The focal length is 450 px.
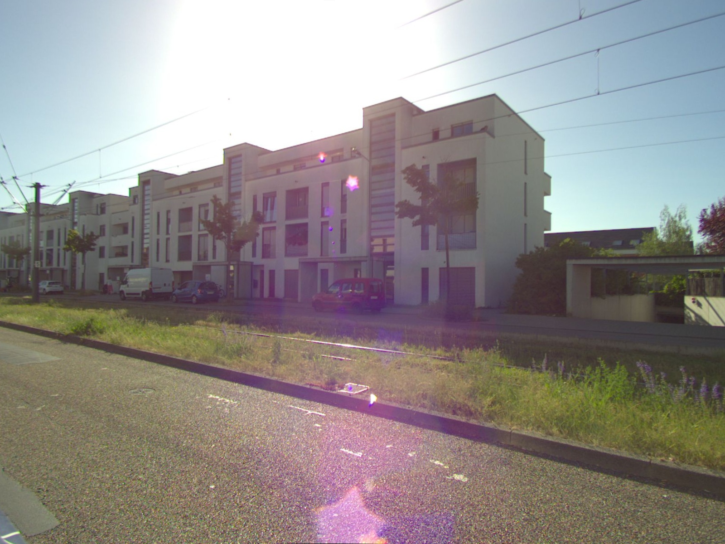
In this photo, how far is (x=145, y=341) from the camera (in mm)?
8635

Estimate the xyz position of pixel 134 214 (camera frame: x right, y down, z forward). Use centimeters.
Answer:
(-2597, -640, 4990)

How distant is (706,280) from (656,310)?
11.5 meters

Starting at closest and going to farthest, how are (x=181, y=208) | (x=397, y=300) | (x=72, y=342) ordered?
(x=72, y=342)
(x=397, y=300)
(x=181, y=208)

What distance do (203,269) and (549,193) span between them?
29161 mm

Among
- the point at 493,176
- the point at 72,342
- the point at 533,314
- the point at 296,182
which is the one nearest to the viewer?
the point at 72,342

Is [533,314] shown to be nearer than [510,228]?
Yes

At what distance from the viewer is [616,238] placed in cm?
6731

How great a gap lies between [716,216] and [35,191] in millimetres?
40896

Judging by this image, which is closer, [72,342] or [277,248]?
[72,342]

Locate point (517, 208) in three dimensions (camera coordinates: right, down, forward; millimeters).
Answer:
(10176, -4092, 30612)

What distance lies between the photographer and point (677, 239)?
51.6 metres

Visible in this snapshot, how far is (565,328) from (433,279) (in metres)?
11.5

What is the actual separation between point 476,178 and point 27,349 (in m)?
23.0

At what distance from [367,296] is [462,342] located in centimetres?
1019

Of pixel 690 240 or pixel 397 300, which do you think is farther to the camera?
pixel 690 240

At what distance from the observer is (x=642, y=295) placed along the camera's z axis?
108 feet

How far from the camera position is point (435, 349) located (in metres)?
10.1

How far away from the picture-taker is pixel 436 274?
2769 cm

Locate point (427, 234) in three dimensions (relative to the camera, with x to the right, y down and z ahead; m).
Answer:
(4.01, -2.24, 28.29)

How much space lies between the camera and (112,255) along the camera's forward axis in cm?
5679

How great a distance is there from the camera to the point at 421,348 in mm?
10066

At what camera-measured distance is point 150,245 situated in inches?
1868
